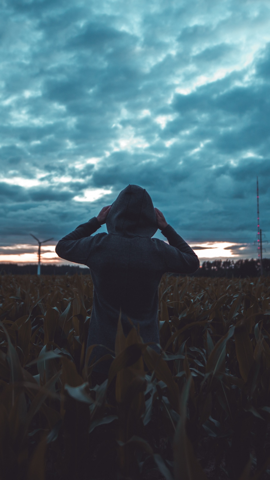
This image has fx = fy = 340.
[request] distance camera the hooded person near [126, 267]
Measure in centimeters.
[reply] 186.0cm or so.
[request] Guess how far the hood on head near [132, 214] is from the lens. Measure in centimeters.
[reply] The hood on head near [132, 214] sits about 192.4cm away.
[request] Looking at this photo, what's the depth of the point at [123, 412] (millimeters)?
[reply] 1191mm from the camera.
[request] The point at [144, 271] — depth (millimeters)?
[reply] That's 1866mm.
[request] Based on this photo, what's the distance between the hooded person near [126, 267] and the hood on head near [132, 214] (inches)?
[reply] approx 11.9in
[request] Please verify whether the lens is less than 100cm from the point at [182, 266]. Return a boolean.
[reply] false
